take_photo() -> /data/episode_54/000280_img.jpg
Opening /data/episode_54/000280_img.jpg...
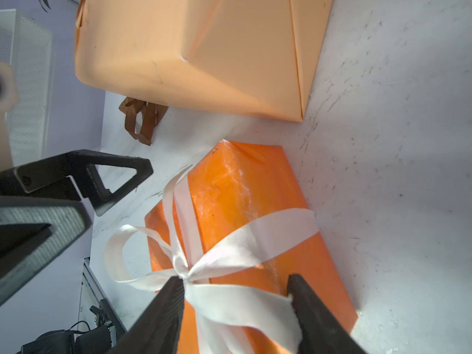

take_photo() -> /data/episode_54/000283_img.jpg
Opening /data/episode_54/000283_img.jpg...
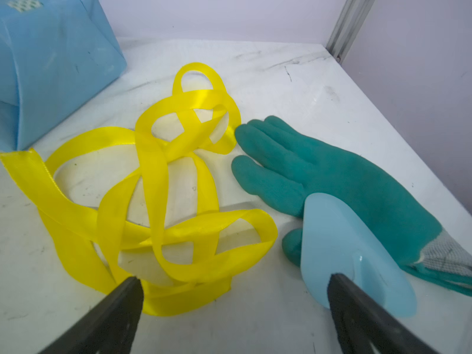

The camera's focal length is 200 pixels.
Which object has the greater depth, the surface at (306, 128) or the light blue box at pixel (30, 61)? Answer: the surface at (306, 128)
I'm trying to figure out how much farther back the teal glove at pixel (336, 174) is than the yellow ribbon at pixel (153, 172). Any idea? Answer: 5 centimeters
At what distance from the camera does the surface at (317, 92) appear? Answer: 28 centimeters
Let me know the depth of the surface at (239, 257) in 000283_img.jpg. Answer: 13 centimeters
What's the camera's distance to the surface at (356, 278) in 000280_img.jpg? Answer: 15 centimeters
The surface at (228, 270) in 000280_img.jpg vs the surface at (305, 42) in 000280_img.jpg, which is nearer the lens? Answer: the surface at (228, 270) in 000280_img.jpg
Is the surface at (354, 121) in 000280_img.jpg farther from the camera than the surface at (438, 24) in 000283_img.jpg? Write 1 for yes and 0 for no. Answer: 0
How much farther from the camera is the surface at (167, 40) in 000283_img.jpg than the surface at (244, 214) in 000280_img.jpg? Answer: 18 centimeters
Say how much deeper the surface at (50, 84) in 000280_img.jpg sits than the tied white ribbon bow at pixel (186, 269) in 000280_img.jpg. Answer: 32 centimeters
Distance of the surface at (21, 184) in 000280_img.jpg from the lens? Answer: 15 centimeters
